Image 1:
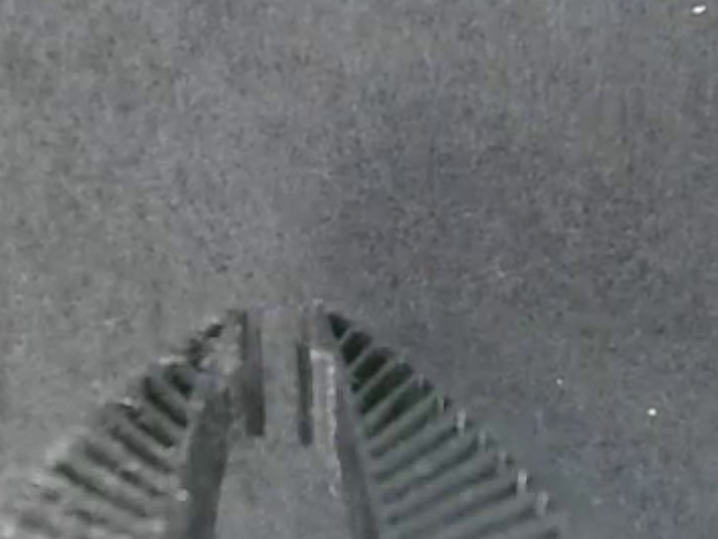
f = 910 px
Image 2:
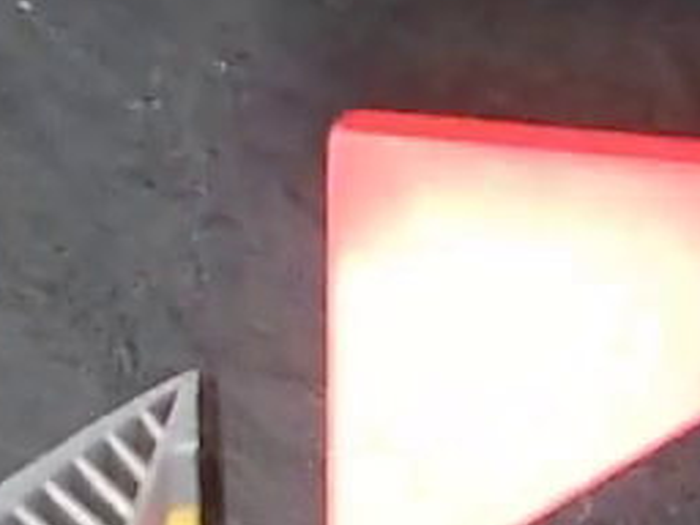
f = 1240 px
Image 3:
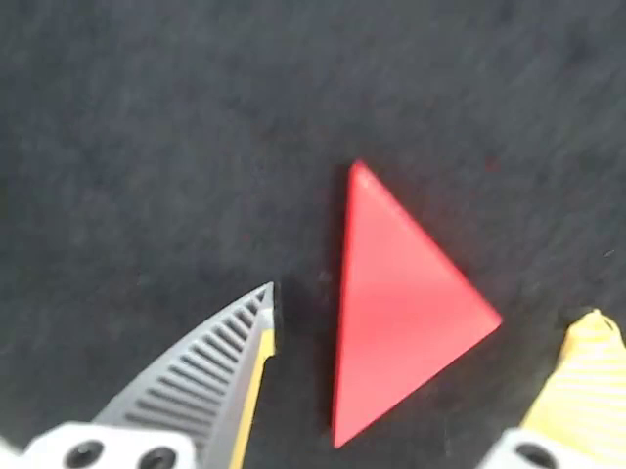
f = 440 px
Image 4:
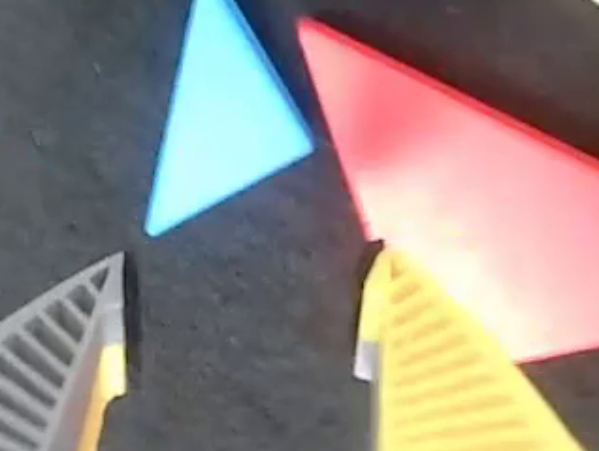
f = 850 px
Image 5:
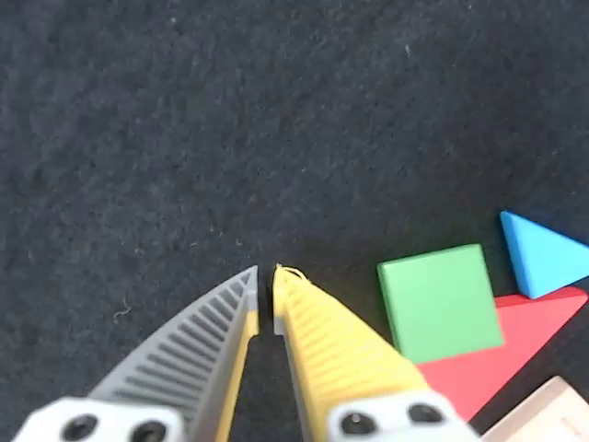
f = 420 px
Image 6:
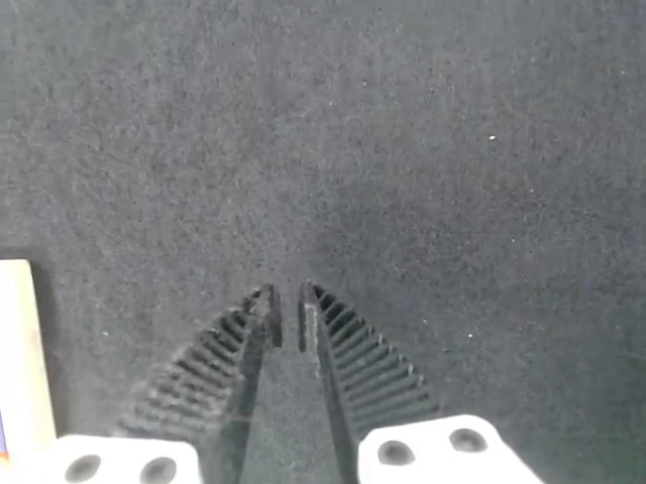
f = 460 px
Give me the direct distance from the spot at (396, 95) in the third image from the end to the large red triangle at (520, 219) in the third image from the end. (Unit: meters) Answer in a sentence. Going straight from the spot at (396, 95) in the third image from the end to the large red triangle at (520, 219) in the third image from the end covers 0.029 m.
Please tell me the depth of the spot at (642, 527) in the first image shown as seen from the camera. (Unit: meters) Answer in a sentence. Seen from the camera, the spot at (642, 527) in the first image shown lies at a depth of 0.149 m.
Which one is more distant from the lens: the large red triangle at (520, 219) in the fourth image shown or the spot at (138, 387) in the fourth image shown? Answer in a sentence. Depth comparison of the large red triangle at (520, 219) in the fourth image shown and the spot at (138, 387) in the fourth image shown: the farther is the spot at (138, 387) in the fourth image shown.
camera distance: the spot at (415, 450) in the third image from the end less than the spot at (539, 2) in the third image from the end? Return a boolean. true
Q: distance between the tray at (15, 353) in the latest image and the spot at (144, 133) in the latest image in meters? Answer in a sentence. The estimated distance from the spot at (144, 133) in the latest image to the tray at (15, 353) in the latest image is 0.077 m.
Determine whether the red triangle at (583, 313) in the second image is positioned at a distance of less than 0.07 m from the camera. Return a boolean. false
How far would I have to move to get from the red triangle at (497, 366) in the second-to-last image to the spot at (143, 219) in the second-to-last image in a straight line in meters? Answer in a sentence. The distance from the red triangle at (497, 366) in the second-to-last image to the spot at (143, 219) in the second-to-last image is 0.140 m.
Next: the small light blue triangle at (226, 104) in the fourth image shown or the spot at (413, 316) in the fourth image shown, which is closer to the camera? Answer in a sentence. Of the small light blue triangle at (226, 104) in the fourth image shown and the spot at (413, 316) in the fourth image shown, the lower depth value goes to the spot at (413, 316) in the fourth image shown.
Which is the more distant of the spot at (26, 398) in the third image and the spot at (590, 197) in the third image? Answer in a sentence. Ranking the spot at (26, 398) in the third image and the spot at (590, 197) in the third image by depth, the farther comes out as the spot at (26, 398) in the third image.
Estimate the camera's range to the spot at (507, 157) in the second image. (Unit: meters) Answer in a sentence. The camera sees the spot at (507, 157) in the second image at a depth of 0.137 m.
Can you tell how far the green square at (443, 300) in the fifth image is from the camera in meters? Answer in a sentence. The camera is separated from the green square at (443, 300) in the fifth image by 0.137 m.
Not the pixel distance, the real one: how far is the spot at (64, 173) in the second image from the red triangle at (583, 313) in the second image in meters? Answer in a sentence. A straight line from the spot at (64, 173) in the second image to the red triangle at (583, 313) in the second image would be 0.068 m long.
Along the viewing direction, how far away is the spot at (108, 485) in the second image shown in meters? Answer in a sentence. The spot at (108, 485) in the second image shown appears at a camera distance of 0.111 m.
